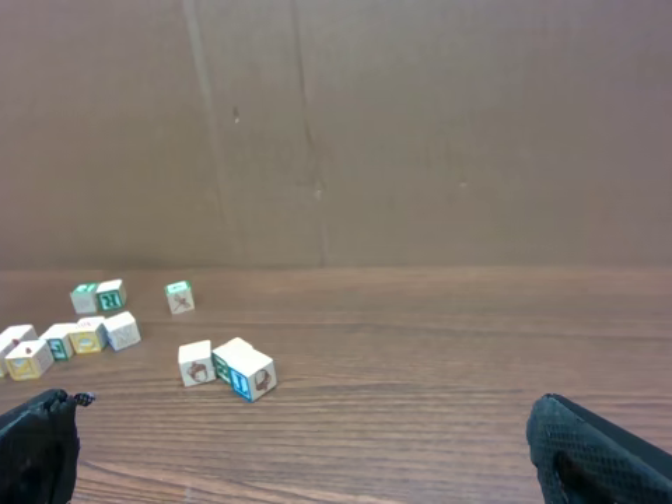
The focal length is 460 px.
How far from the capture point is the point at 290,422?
37.8 centimetres

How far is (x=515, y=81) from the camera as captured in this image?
0.526 m

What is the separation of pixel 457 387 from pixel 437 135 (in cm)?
31.1

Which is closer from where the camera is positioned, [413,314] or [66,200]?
[413,314]

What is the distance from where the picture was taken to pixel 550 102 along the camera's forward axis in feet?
1.727

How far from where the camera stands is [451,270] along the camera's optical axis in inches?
24.05

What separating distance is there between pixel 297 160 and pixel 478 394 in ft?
1.234

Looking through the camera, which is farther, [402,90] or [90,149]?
[90,149]

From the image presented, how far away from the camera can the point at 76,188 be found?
0.721 m

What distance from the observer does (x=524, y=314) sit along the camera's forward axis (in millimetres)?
494

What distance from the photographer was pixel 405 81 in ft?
1.808

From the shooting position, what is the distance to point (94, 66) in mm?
629

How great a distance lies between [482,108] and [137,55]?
0.461 meters

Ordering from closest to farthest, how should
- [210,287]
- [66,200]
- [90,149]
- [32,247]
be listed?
[210,287] → [90,149] → [66,200] → [32,247]

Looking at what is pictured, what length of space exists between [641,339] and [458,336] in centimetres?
16.4

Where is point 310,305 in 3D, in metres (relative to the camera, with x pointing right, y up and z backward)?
(-0.032, -0.066, -0.559)

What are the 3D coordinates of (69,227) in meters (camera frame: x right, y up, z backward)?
(-0.460, 0.042, -0.758)
